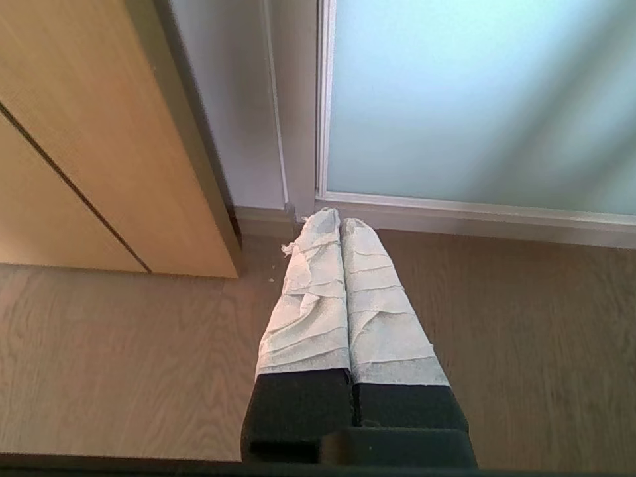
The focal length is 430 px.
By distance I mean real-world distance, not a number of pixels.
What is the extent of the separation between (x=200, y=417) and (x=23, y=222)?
371 mm

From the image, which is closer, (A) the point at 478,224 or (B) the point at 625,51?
(B) the point at 625,51

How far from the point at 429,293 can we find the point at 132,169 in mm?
518

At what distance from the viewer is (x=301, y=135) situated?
1.856 ft

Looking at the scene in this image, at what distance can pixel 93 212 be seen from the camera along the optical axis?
512 millimetres

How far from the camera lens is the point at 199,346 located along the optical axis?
0.680 metres

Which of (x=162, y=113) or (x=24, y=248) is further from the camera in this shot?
(x=24, y=248)

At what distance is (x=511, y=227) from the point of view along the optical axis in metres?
0.767

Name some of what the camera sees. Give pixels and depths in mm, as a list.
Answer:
- wood floor (36, 344): 668 mm
- tan wood cabinet (2, 132): 380 mm

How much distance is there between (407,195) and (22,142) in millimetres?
544

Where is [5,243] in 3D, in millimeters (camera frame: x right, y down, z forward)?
(-472, 8, 622)

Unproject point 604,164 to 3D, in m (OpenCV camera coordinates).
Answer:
(0.394, -0.102, 0.611)

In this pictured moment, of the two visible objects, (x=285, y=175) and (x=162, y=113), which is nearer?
(x=162, y=113)

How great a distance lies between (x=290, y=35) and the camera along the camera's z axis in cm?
42.4

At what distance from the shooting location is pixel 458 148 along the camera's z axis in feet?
1.962

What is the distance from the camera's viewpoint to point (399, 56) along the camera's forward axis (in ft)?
1.513

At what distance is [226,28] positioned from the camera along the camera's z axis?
40.3 cm

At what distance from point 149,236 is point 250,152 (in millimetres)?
180
